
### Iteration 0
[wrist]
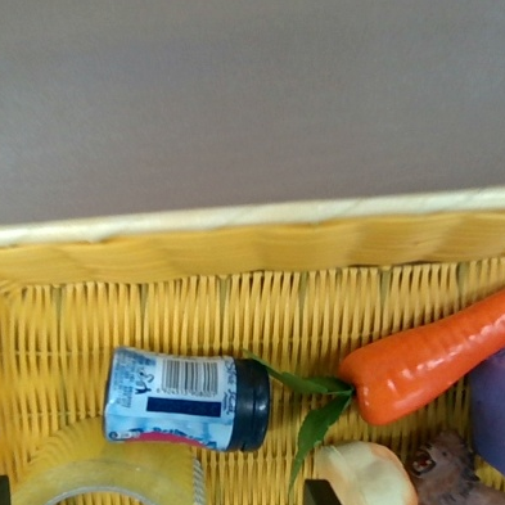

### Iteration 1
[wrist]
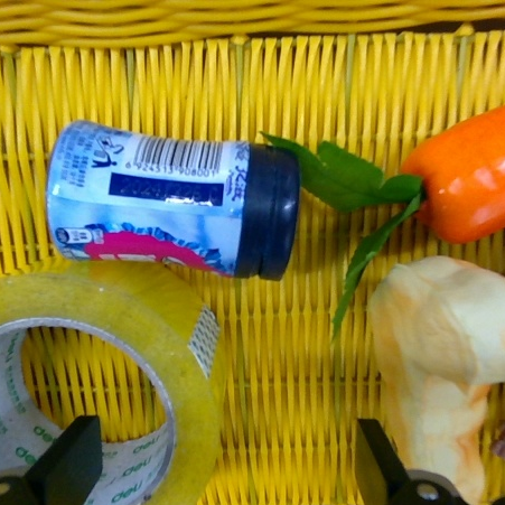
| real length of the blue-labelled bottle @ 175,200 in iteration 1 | 7.6cm |
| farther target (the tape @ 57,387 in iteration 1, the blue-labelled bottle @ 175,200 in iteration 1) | the tape |
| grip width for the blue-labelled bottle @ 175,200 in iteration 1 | 4.1cm |
